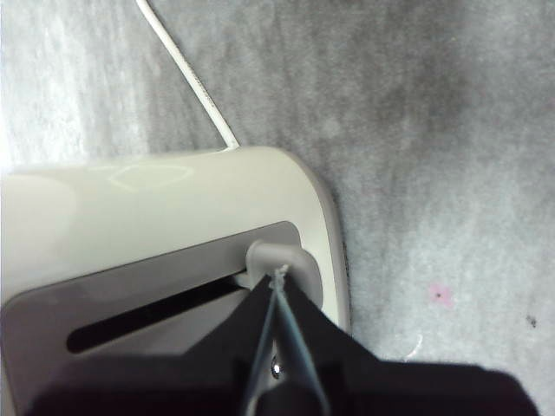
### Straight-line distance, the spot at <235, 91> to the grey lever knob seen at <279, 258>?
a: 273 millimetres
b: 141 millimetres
b

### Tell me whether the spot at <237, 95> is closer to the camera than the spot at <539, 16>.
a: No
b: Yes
a

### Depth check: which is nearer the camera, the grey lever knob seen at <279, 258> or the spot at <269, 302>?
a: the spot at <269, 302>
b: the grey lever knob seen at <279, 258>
a

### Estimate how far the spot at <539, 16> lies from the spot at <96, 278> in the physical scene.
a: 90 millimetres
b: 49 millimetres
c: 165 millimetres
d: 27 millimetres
c

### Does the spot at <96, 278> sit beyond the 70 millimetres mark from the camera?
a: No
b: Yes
b

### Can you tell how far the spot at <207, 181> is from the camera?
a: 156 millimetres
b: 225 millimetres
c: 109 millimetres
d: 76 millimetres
a

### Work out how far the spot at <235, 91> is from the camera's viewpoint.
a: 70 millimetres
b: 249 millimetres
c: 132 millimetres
b

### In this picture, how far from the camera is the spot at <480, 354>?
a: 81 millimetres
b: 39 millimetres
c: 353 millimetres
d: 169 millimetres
d

